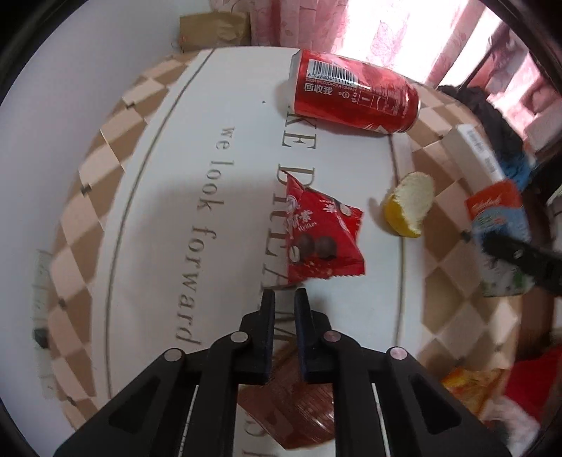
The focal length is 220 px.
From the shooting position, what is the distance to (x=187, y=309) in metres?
0.126

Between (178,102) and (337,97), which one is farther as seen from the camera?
(178,102)

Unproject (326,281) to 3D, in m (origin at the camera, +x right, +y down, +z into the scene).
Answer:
(0.028, 0.027, 0.134)

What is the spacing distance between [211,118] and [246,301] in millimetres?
157

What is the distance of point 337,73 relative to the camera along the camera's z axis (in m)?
0.116

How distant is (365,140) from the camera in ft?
0.542

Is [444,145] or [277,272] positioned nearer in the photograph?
[277,272]

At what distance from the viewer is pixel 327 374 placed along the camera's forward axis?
0.210 ft

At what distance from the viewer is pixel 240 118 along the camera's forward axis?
16.7 centimetres

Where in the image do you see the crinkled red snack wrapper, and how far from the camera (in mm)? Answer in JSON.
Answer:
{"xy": [321, 232], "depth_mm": 106}

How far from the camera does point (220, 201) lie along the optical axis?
145 millimetres

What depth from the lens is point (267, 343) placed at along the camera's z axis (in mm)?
73

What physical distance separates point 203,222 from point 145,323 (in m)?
0.085

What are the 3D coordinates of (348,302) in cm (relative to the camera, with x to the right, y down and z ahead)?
(4.3, 4.1, 13.1)

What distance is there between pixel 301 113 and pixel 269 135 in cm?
3.2

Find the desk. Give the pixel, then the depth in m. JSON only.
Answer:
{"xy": [148, 211], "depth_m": 0.142}

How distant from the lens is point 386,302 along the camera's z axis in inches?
5.17

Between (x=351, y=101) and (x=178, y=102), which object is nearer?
(x=351, y=101)

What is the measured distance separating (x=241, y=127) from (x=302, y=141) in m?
0.053
